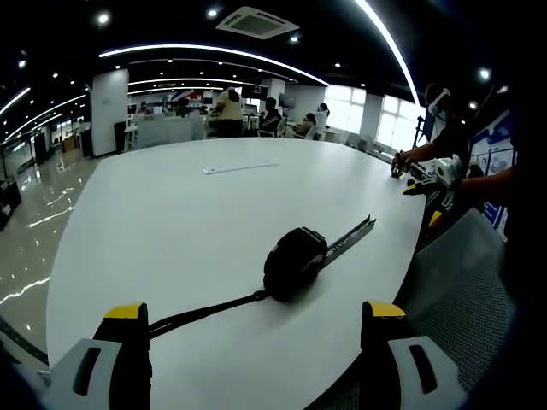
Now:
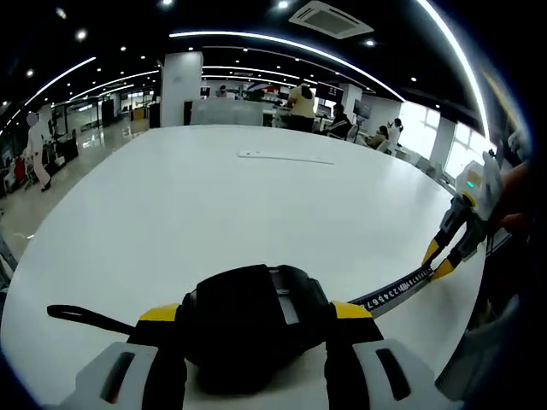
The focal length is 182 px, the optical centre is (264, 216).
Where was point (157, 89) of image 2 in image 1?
[87, 114]
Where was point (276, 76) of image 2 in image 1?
[199, 82]
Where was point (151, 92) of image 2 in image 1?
[79, 119]
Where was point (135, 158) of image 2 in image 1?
[112, 191]
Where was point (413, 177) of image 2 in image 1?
[347, 155]
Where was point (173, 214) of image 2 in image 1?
[192, 229]
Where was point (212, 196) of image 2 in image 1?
[210, 209]
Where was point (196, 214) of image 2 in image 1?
[209, 225]
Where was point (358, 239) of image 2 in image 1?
[318, 214]
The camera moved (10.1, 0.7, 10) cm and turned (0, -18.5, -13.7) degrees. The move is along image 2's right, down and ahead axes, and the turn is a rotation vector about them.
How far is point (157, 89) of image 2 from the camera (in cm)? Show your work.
In image 1: (87, 114)
Lens distortion: too large to triangulate
Estimated depth ≈ 387.9 cm
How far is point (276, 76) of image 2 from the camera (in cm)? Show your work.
In image 1: (199, 82)
Lens distortion: too large to triangulate
Estimated depth ≈ 540.5 cm
